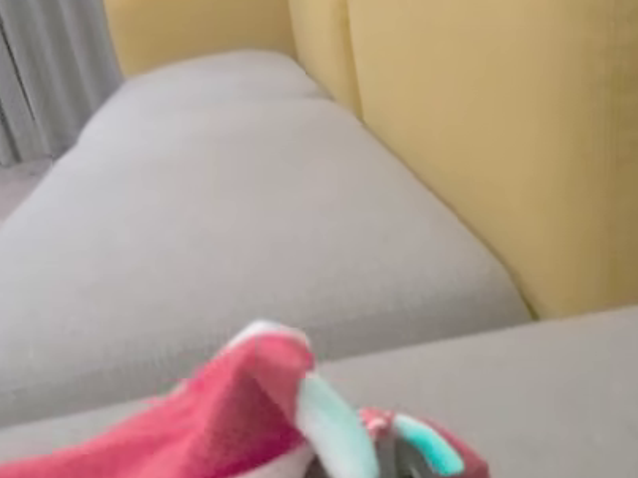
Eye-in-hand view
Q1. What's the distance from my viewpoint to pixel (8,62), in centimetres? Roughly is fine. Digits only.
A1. 363

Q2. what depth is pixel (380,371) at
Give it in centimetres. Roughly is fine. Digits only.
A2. 44

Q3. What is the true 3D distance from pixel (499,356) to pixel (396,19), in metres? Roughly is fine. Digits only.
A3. 0.81

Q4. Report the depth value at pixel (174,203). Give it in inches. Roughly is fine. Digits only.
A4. 36

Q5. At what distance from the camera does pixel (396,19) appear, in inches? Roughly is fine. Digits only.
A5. 46

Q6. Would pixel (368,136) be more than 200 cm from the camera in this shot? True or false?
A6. false

